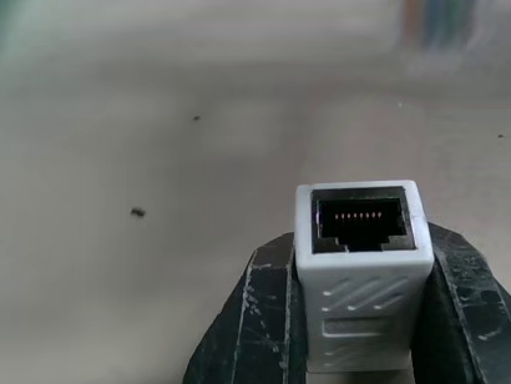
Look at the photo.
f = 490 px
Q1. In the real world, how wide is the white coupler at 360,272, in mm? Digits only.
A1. 20

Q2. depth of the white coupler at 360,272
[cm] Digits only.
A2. 7.6

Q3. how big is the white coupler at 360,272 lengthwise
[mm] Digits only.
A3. 35

